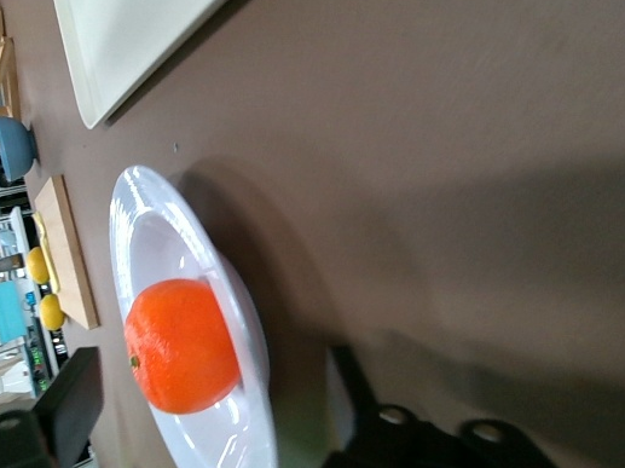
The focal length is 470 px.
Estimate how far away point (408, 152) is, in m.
0.146
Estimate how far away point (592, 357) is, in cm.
11.1
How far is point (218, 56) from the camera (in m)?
0.235
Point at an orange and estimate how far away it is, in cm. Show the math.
Position in the image: (180, 346)
Endpoints: (158, 282), (201, 411)
Size in pixels = √((201 - 158)² + (411 - 282)²) = 136 px
Actual size ≈ 7.2 cm
Depth = focal length · actual size / size in pixels = 470 · 7.2 / 136 = 24.9 cm
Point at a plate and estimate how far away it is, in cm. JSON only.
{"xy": [148, 212], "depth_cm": 28.9}
